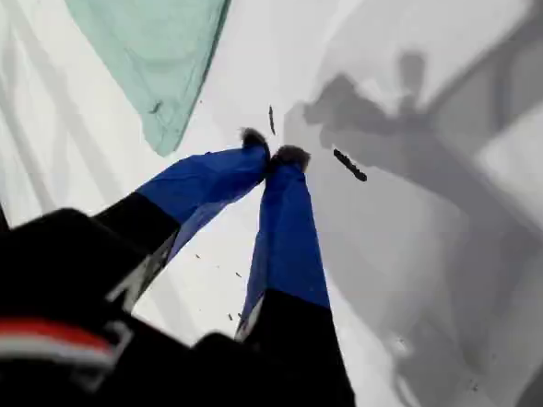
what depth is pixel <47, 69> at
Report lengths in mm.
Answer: 362
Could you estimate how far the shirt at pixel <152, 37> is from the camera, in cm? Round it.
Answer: 24
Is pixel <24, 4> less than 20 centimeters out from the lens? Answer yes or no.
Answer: no
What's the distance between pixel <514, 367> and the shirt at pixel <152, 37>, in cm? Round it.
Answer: 22
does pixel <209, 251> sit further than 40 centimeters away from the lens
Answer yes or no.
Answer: no
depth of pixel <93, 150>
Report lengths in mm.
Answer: 337
